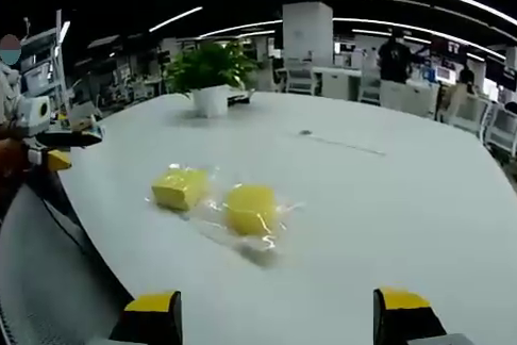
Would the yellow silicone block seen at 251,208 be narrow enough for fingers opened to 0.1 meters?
yes
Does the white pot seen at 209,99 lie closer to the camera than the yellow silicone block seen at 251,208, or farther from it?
farther
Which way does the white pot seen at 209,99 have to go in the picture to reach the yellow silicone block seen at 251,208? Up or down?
down
